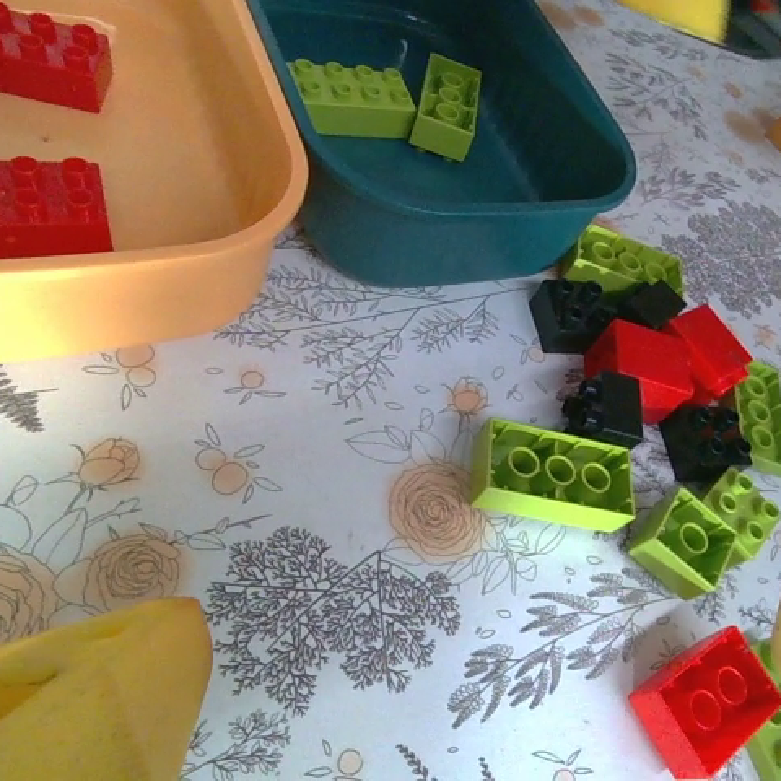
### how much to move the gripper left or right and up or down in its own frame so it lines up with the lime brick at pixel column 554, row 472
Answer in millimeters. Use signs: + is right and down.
[29, 73]

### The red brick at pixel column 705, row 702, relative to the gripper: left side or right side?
right

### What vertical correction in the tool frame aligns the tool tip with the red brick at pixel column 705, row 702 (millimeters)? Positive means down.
125

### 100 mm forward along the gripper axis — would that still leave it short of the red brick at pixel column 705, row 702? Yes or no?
no

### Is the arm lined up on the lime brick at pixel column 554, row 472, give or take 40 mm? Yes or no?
no

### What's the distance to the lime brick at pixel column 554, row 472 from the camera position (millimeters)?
263

